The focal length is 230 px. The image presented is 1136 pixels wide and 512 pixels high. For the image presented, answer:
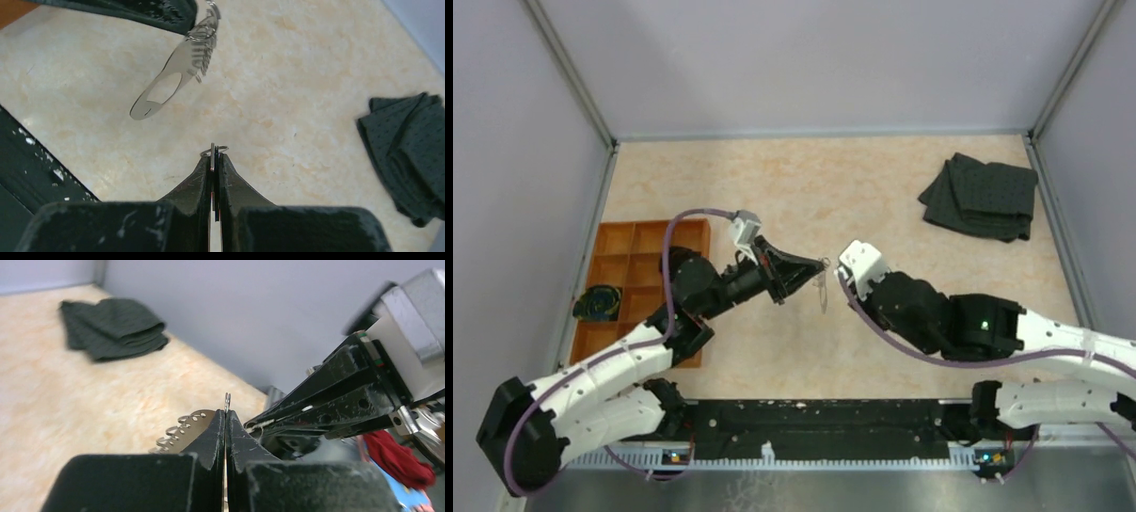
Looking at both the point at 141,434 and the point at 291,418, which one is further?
the point at 141,434

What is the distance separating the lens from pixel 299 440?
465mm

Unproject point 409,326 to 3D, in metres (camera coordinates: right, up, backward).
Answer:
(0.092, 0.030, -0.112)

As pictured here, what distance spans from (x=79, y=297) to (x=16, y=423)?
18.49 inches

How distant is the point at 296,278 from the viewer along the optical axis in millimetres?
632

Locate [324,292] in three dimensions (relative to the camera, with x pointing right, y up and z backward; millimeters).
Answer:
(275, 262, -629)

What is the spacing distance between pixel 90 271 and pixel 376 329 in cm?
89.6

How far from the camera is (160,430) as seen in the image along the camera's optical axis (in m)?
0.471

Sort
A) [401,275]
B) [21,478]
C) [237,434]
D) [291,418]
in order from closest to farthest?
[237,434], [291,418], [21,478], [401,275]

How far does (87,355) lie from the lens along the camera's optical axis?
0.526 metres

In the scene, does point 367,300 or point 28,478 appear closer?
point 28,478

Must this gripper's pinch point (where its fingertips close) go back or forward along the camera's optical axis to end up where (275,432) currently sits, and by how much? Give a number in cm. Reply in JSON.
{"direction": "forward", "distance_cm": 6.9}

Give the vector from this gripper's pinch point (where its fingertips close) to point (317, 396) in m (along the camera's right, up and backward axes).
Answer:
(0.075, 0.011, -0.038)

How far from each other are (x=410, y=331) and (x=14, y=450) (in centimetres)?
47.2

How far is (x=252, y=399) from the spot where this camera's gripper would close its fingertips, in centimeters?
56.5

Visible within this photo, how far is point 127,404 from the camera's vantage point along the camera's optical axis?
478mm

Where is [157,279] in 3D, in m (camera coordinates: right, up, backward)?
(-0.229, 0.354, -0.749)

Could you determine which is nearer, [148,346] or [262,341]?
[148,346]

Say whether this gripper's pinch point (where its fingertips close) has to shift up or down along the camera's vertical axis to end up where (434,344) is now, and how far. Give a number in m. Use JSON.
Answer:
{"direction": "up", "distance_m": 0.039}

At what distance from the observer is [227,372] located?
75.6cm

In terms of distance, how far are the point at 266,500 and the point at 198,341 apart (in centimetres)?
80.4

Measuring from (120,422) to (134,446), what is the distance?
2.39 inches

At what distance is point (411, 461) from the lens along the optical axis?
69.3 centimetres

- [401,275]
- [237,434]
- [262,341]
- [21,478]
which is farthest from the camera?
[262,341]

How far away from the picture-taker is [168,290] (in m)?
0.756

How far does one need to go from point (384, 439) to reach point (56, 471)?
0.899 meters

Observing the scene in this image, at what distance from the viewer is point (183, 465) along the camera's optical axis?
0.110 ft
